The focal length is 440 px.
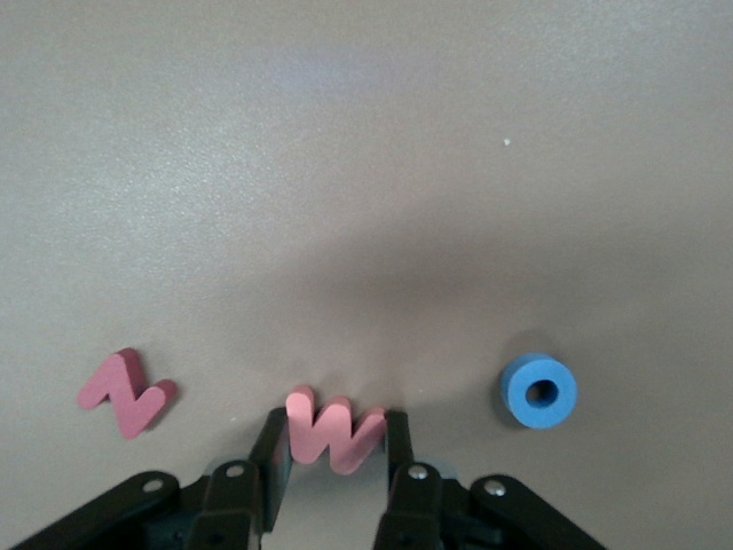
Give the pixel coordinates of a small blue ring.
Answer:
[541,392]

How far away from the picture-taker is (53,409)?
6.11 inches

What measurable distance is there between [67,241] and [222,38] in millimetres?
86

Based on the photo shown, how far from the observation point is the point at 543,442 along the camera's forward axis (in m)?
0.16

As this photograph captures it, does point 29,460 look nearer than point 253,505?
No

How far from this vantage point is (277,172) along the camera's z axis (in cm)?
15.0

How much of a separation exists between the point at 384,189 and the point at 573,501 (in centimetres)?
13.5

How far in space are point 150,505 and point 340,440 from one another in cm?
6.5

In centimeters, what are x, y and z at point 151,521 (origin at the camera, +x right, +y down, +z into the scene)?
(-5.0, 5.7, 10.1)

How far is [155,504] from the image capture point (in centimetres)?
10.3

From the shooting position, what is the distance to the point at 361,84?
14.7 centimetres

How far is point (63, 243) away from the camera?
0.15m

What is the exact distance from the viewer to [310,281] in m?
0.15

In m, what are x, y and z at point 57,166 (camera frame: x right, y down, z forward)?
(-0.105, -0.037, 0.147)

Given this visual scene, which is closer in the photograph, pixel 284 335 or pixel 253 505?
pixel 253 505

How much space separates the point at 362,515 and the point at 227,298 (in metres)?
0.09

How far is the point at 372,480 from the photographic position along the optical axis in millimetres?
161
